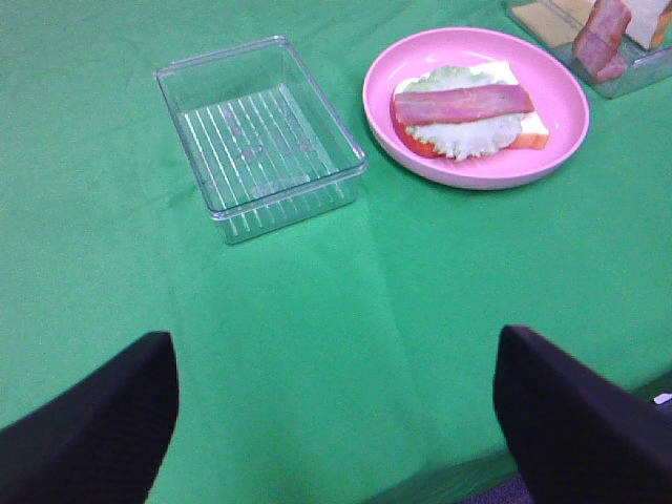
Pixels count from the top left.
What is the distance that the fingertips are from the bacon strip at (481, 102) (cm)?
Approximately 41.7 centimeters.
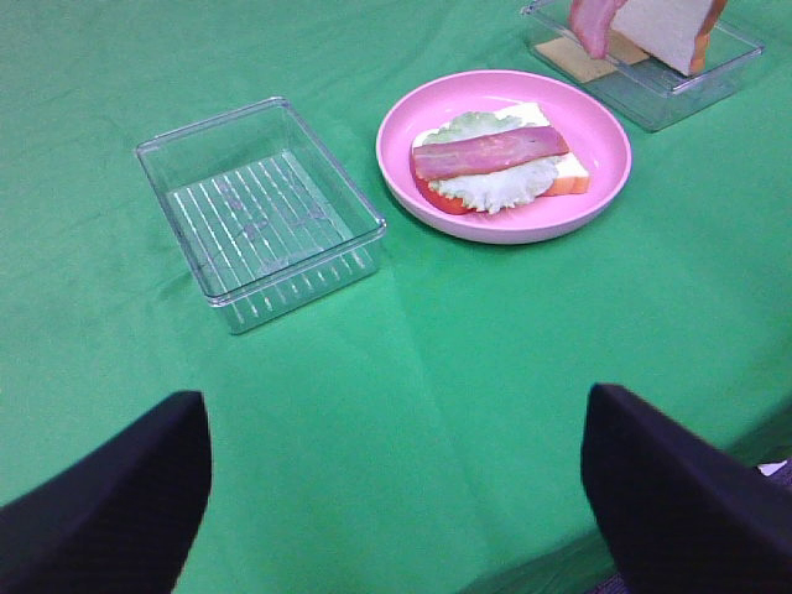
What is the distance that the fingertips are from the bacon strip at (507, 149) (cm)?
Approximately 41.7 centimeters.
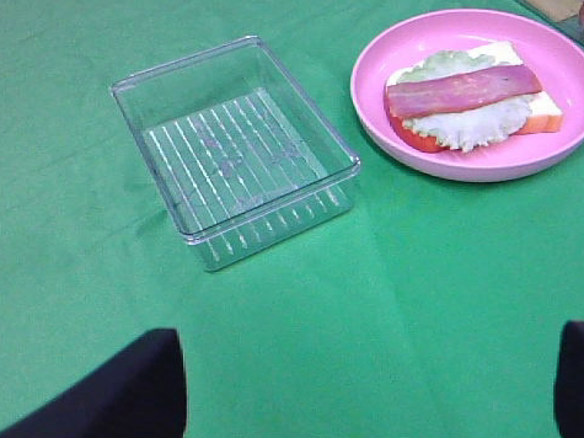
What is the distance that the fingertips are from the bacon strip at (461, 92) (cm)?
Approximately 41.1 centimeters.
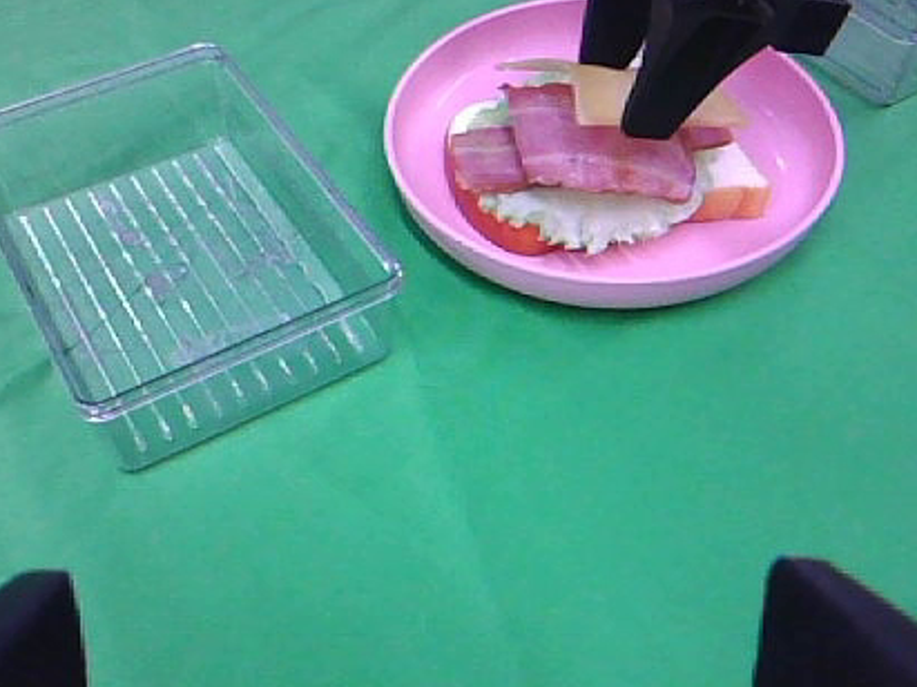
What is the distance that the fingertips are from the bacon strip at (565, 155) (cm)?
Approximately 37.5 centimeters.
